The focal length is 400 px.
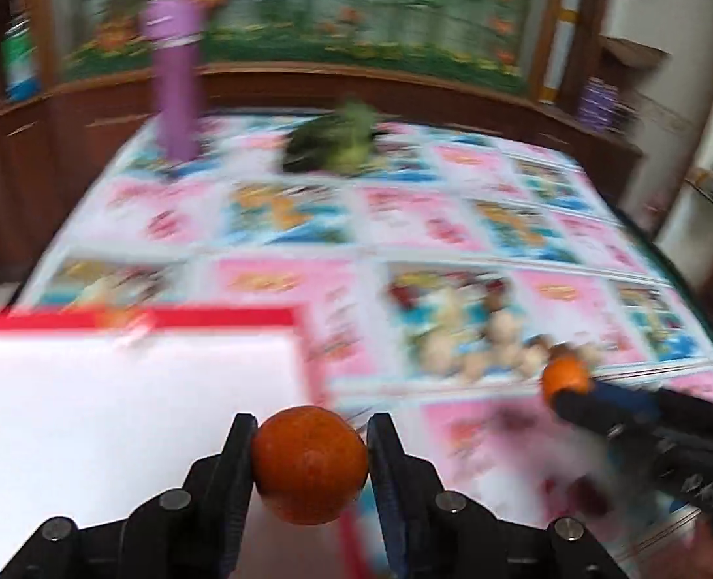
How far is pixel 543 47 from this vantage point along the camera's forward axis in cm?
122.7

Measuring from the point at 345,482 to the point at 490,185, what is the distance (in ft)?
1.77

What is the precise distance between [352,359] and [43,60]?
1.42m

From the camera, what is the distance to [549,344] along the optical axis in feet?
0.98

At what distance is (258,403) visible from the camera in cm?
22.9

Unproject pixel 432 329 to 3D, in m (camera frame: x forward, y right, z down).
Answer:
(0.309, 0.060, 0.031)

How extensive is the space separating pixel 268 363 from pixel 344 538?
0.400 ft

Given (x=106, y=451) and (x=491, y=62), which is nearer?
(x=106, y=451)

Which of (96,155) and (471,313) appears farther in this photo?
(96,155)

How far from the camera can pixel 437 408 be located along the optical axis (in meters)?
0.25

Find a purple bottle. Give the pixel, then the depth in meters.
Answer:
(176, 84), 0.407 meters

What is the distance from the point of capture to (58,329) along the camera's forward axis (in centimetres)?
21.5

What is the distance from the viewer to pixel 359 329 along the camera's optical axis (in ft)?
0.97

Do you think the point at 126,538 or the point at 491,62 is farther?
the point at 491,62

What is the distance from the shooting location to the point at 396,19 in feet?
3.83

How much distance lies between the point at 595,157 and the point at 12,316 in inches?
70.00

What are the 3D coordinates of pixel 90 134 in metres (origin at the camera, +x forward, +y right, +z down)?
(1.073, -0.877, -0.554)

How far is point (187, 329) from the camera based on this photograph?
0.24 metres
